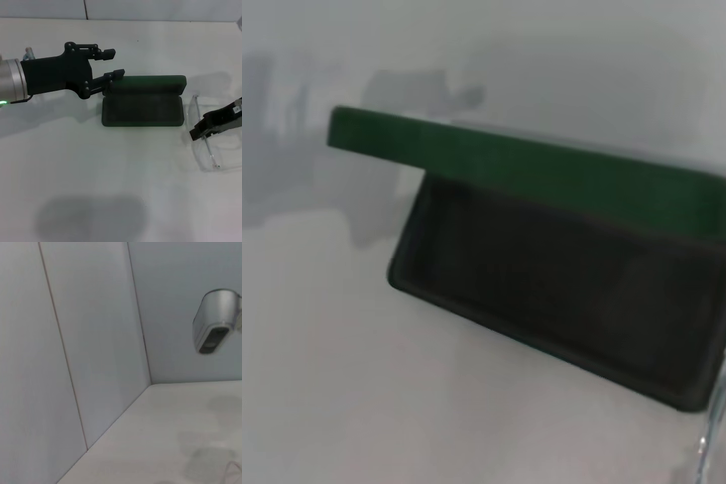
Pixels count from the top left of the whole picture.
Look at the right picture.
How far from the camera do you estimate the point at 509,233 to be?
270 mm

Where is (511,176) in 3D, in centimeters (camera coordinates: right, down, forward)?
(0.9, -2.1, 19.4)

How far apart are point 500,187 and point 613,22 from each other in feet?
0.415

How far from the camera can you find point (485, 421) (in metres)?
0.259

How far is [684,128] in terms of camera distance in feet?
0.802

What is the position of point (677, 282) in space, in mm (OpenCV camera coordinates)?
(72, 15, 225)

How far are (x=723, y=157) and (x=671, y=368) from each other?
3.31 inches

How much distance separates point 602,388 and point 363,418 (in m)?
0.121

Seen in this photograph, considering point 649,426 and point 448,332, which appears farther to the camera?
point 448,332

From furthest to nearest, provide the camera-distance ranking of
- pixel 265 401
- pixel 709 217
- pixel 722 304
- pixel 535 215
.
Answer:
1. pixel 265 401
2. pixel 535 215
3. pixel 722 304
4. pixel 709 217

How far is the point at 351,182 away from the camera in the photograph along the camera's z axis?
34.1cm

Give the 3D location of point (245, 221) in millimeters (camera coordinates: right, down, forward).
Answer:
(-144, -13, 383)

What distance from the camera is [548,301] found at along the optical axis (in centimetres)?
25.2

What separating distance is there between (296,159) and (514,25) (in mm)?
154

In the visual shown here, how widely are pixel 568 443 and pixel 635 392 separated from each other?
0.115 feet

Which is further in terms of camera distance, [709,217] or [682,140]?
[682,140]

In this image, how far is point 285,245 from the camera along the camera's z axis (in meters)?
0.357

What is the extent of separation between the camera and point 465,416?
0.868 ft

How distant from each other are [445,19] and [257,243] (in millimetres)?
169

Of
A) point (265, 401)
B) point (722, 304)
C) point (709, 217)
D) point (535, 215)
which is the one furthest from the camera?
point (265, 401)

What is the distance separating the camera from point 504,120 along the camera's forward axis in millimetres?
295

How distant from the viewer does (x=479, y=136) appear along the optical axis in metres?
0.203

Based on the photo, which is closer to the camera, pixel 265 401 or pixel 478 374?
pixel 478 374
